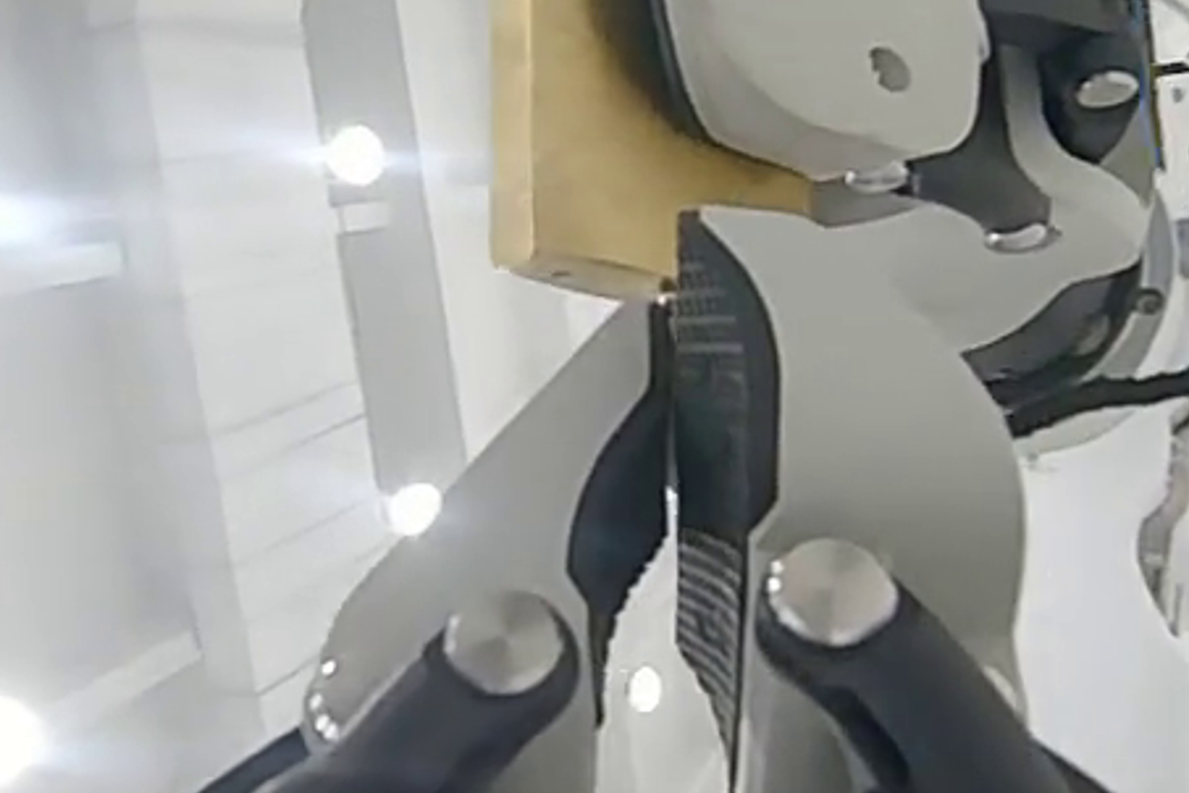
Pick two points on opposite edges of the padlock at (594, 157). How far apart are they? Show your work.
Real size ≈ 3.0 cm
Endpoints: (496, 265), (650, 97)
Size in the image = √((650 − 496)² + (265 − 97)²) = 228 px
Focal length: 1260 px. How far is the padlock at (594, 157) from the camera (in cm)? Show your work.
Depth = focal length × real size / size in the image = 1260 × 3.0 / 228 = 16.6 cm
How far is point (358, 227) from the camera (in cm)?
481.8
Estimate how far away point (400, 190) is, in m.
5.016
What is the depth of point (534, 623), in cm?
9.8
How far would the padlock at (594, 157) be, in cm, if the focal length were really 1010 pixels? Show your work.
Depth = focal length × real size / size in the image = 1010 × 3.0 / 228 = 13.3 cm
